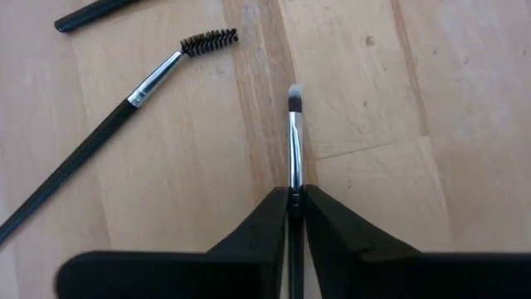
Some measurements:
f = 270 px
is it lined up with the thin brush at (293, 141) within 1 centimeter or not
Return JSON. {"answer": false}
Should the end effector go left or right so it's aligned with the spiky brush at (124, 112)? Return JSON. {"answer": "left"}
